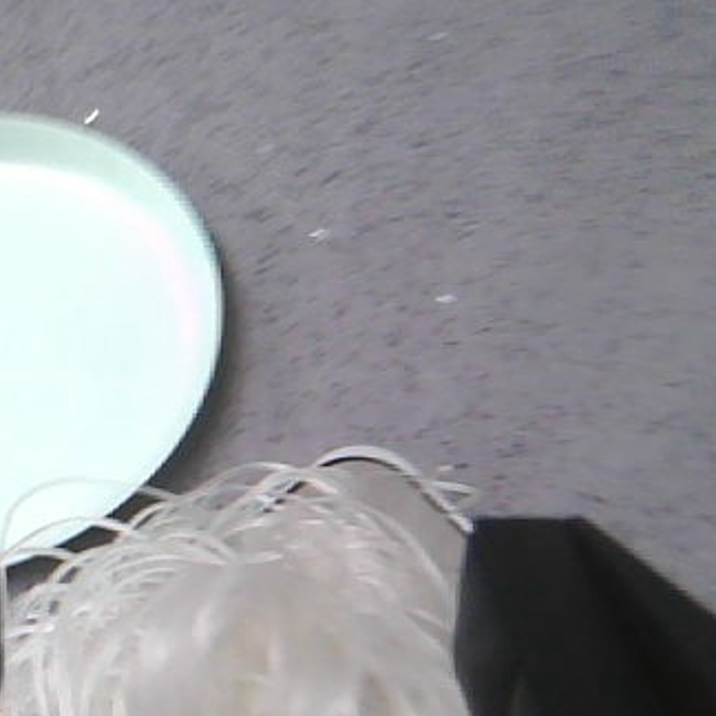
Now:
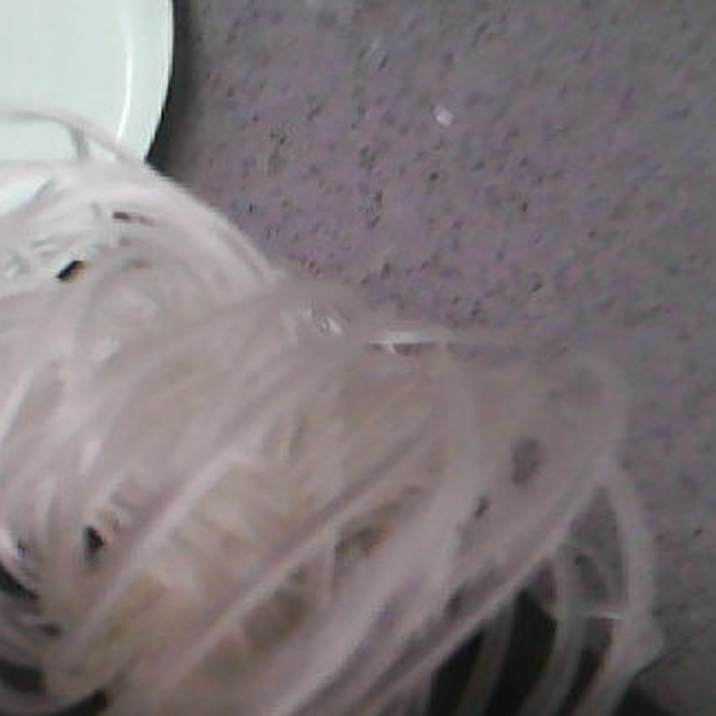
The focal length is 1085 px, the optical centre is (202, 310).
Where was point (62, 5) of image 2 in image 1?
[121, 271]
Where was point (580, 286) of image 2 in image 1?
[597, 409]
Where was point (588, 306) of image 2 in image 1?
[610, 423]
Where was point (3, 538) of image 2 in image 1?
moved
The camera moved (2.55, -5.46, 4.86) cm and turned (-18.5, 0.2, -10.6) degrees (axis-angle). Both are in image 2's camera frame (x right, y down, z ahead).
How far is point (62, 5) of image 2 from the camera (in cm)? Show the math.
Match in image 1: (121, 271)
Lens distortion: small
Without the rotation = (121, 271) rotated by (18.5, -0.2, 10.6) degrees = (155, -111)
Shift in y = -111 − 5 = -116 px
Pixels from centre = -111 − 310 = -421 px
Depth = (focal length × move down − pixels from centre × move ahead) / shift = (1085 × (-5.46) − (-421) × 4.86) / (-116) = (-5924.1 − (-2046.06)) / (-116) = -3878.04 / (-116) = 33.4 cm
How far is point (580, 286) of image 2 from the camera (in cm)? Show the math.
Match in image 1: (597, 409)
Lens distortion: small
Without the rotation = (597, 409) rotated by (18.5, -0.2, 10.6) degrees = (605, 129)
Shift in y = 129 − 286 = -157 px
Pixels from centre = 129 − 310 = -181 px
Depth = (focal length × move down − pixels from centre × move ahead) / shift = (1085 × (-5.46) − (-181) × 4.86) / (-157) = (-5924.1 − (-879.66)) / (-157) = -5044.44 / (-157) = 32.1 cm
